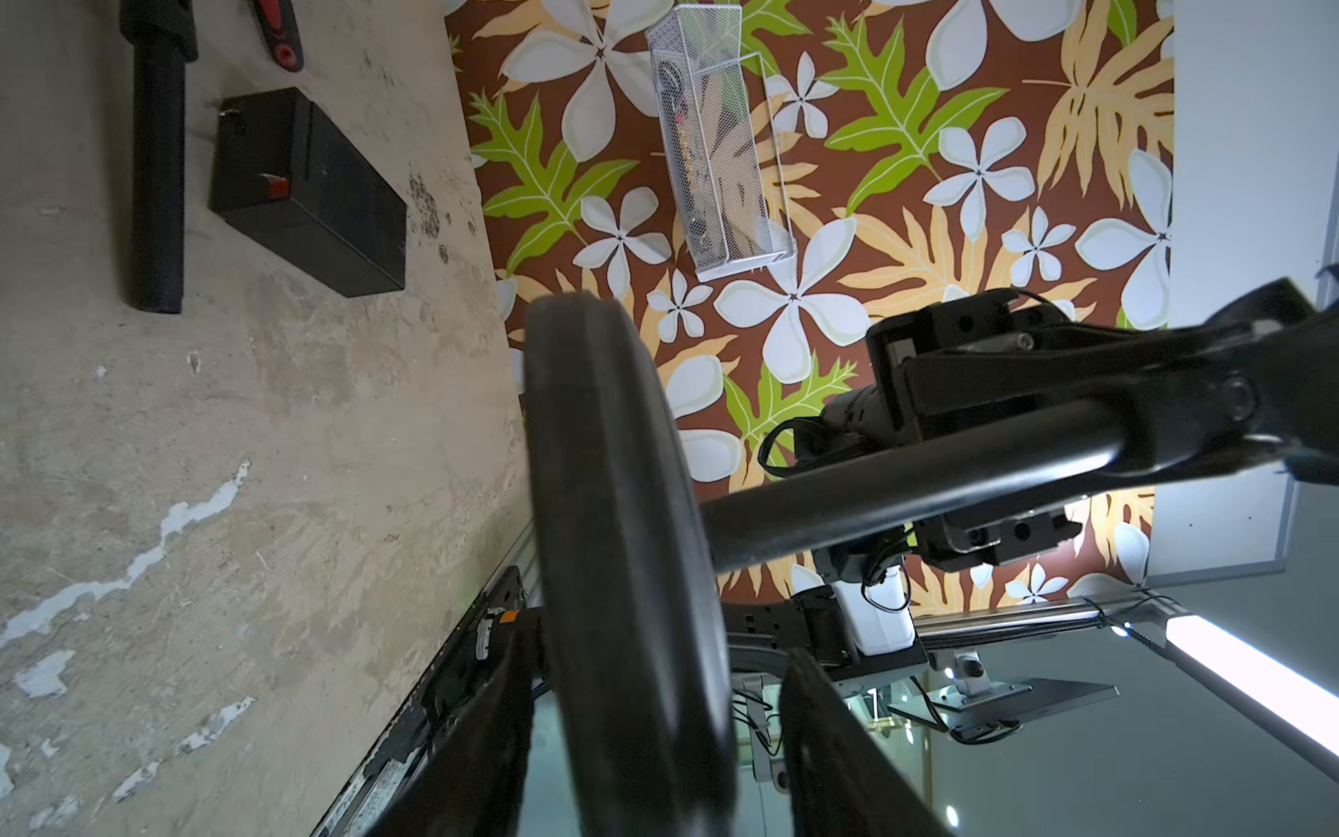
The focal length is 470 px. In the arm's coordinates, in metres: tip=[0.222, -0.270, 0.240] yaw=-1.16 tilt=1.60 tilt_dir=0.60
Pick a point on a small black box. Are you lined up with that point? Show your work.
Small black box: at (304, 196)
Spot straight below the gripper: left of the image
Gap right in the image ~ -0.144 m (measured in the arm's xy plane; from this camera angle, the point appears right of the landing spot)
Gap up in the image ~ 0.198 m
Image right, in the arm's axes = (cos(yaw), sin(yaw)) = (cos(-1.16), sin(-1.16)) = (0.399, -0.917)
Image up, in the arm's axes = (-sin(yaw), cos(yaw)) = (0.917, 0.399)
Move = gap right * image right + gap up * image up = -0.144 * (0.399, -0.917) + 0.198 * (0.917, 0.399) = (0.124, 0.211) m
Target = tip + move = (0.222, -0.270) + (0.124, 0.211) = (0.346, -0.059) m
Distance to move = sqrt(0.124**2 + 0.211**2) = 0.245 m
Lined up (within 0.02 m)? 0.245 >= 0.02, so no
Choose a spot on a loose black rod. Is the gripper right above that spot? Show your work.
Loose black rod: at (155, 182)
Spot straight below the gripper: left of the image
Gap right in the image ~ -0.148 m (measured in the arm's xy plane; from this camera angle, the point appears right of the landing spot)
Gap up in the image ~ 0.148 m
Image right, in the arm's axes = (cos(yaw), sin(yaw)) = (cos(-1.16), sin(-1.16)) = (0.399, -0.917)
Image up, in the arm's axes = (-sin(yaw), cos(yaw)) = (0.917, 0.399)
Move = gap right * image right + gap up * image up = -0.148 * (0.399, -0.917) + 0.148 * (0.917, 0.399) = (0.077, 0.195) m
Target = tip + move = (0.222, -0.270) + (0.077, 0.195) = (0.299, -0.075) m
Distance to move = sqrt(0.077**2 + 0.195**2) = 0.210 m
Lined up (within 0.02 m)? 0.210 >= 0.02, so no
